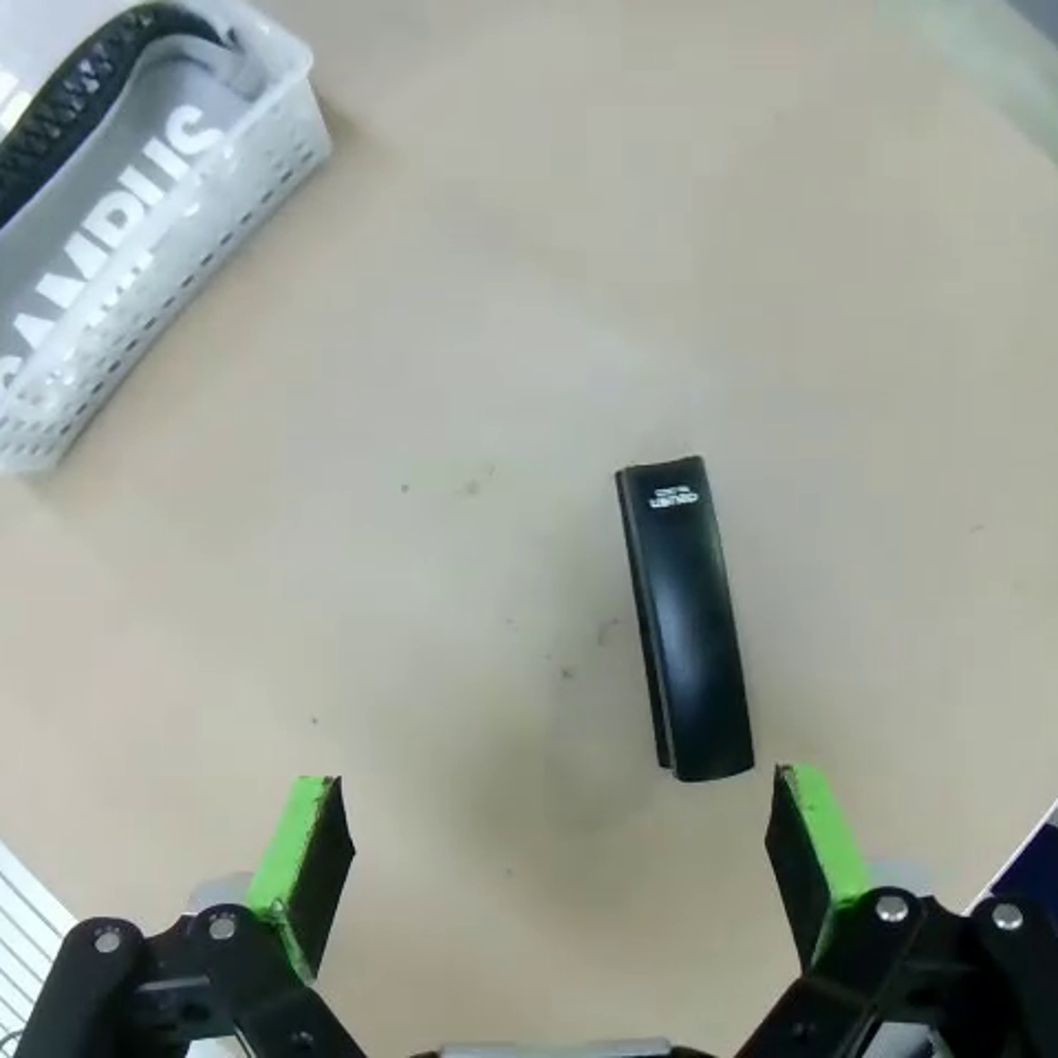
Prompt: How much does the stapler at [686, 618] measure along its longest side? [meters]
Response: approximately 0.111 m

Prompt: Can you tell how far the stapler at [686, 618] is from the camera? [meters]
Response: approximately 0.264 m

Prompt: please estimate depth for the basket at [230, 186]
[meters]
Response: approximately 0.273 m

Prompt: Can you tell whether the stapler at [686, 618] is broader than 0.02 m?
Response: yep

